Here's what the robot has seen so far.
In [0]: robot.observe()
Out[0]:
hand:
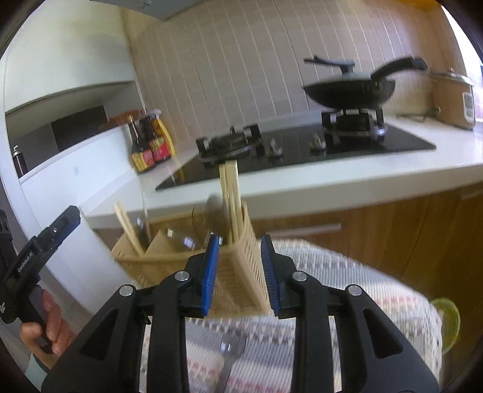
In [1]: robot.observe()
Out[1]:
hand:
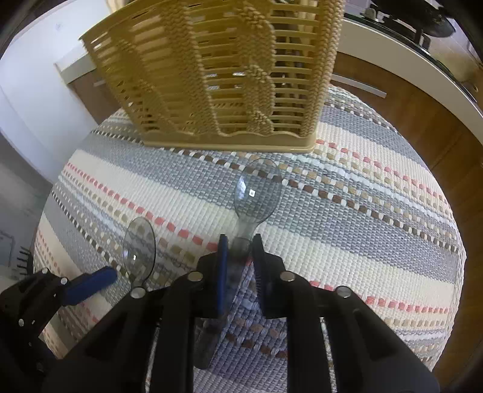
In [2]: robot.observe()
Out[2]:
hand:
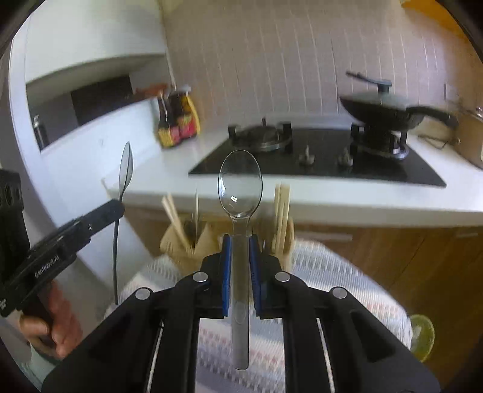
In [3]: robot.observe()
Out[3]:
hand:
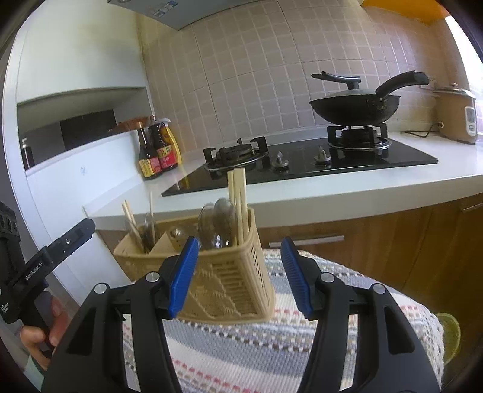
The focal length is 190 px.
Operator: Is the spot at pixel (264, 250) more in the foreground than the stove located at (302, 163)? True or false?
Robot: true
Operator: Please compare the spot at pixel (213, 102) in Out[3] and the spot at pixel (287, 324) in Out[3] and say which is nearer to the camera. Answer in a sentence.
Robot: Between the spot at pixel (213, 102) in Out[3] and the spot at pixel (287, 324) in Out[3], the one that comes first in depth is the spot at pixel (287, 324) in Out[3].
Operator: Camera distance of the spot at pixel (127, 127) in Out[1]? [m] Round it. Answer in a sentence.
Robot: The spot at pixel (127, 127) in Out[1] lies at roughly 0.21 metres from the camera.
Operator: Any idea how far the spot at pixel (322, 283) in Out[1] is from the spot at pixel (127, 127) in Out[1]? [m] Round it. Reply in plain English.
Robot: Straight-line distance, the spot at pixel (322, 283) in Out[1] to the spot at pixel (127, 127) in Out[1]: 0.28 metres.
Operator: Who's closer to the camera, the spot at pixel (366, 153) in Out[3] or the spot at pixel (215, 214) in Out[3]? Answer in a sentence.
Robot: Of the spot at pixel (366, 153) in Out[3] and the spot at pixel (215, 214) in Out[3], the camera is closer to the spot at pixel (215, 214) in Out[3].
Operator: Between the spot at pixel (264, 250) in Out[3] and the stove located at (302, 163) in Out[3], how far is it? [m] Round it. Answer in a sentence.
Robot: The vector from the stove located at (302, 163) in Out[3] to the spot at pixel (264, 250) in Out[3] has a length of 0.22 metres.
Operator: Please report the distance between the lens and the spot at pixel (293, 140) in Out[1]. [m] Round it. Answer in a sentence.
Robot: The camera is separated from the spot at pixel (293, 140) in Out[1] by 0.15 metres.
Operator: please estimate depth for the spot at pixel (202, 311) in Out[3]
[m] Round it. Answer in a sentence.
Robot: The distance between the lens and the spot at pixel (202, 311) in Out[3] is 0.21 metres.
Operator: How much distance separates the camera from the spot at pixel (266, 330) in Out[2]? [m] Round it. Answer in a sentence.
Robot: The camera sees the spot at pixel (266, 330) in Out[2] at a depth of 0.24 metres.
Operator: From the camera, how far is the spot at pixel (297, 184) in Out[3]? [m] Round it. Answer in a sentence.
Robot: Measured from the camera, the spot at pixel (297, 184) in Out[3] is 0.33 metres away.
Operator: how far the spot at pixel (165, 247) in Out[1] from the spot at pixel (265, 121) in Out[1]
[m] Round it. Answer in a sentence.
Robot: The distance separating the spot at pixel (165, 247) in Out[1] and the spot at pixel (265, 121) in Out[1] is roughly 0.13 metres.
